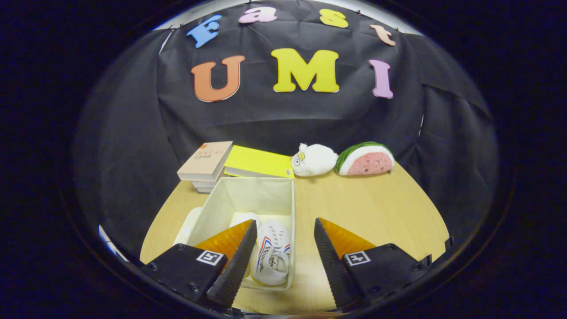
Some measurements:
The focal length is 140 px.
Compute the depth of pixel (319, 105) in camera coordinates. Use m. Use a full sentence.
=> In this image, the depth of pixel (319, 105) is roughly 0.675 m.
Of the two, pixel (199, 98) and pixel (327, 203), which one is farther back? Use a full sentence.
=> Between pixel (199, 98) and pixel (327, 203), the object deeper in the scene is pixel (199, 98).
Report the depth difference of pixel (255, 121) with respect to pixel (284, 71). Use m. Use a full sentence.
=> Compared with pixel (284, 71), pixel (255, 121) is farther from the lens by 0.146 m.
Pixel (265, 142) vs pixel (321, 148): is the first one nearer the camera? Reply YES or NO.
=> NO
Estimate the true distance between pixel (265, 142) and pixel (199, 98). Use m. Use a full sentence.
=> The 3D distance between pixel (265, 142) and pixel (199, 98) comes to 0.492 m.
